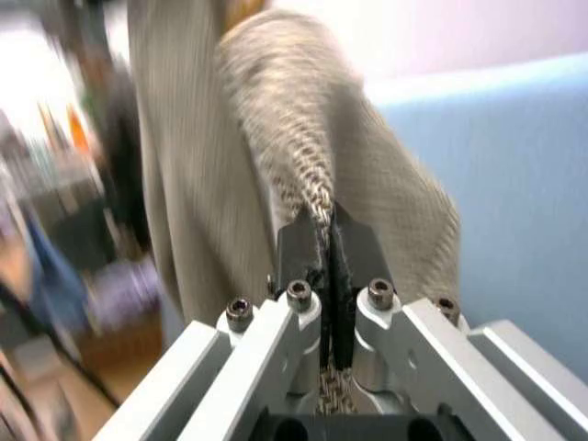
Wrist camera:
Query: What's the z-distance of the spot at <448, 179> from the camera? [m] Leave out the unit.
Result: 0.632
